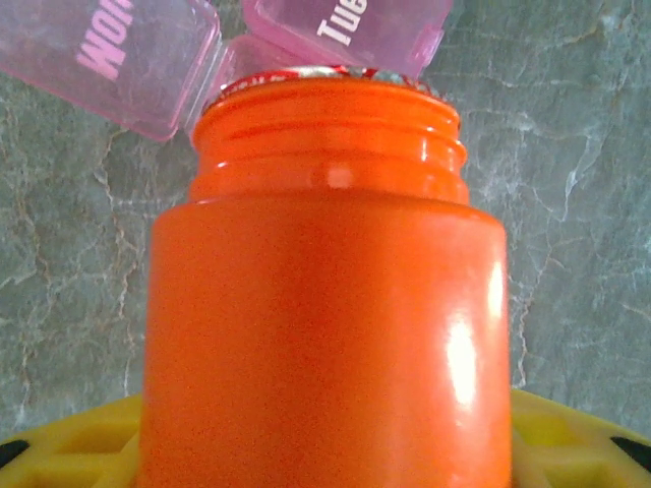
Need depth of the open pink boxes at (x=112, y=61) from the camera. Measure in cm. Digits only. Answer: 10.0
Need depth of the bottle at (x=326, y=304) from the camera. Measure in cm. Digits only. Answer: 4.9
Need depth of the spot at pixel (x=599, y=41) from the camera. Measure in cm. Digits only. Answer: 10.9
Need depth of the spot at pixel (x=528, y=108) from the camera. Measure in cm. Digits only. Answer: 11.0
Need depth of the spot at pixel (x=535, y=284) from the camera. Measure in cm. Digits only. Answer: 11.7
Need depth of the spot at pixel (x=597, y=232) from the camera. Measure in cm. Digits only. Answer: 11.6
